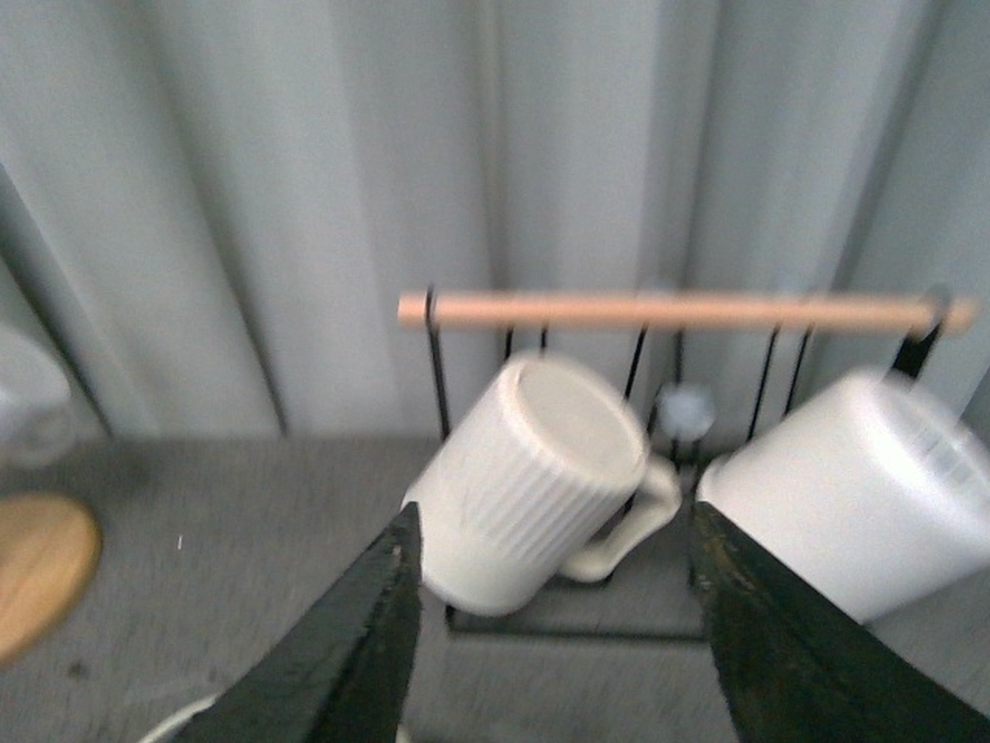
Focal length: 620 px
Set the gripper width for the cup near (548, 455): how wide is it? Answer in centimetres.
Approximately 12.0cm.
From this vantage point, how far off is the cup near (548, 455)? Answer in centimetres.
22.8cm or so.
